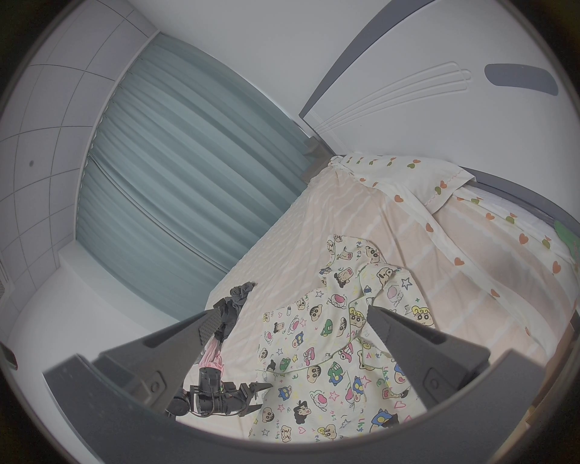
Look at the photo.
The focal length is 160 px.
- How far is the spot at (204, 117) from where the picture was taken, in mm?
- 1139 millimetres
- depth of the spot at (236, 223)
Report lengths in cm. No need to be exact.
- 161 centimetres
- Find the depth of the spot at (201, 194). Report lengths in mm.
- 1425 millimetres
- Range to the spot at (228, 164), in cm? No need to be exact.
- 136 centimetres
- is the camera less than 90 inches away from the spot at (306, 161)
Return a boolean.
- True
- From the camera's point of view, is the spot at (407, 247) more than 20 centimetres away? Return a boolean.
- True
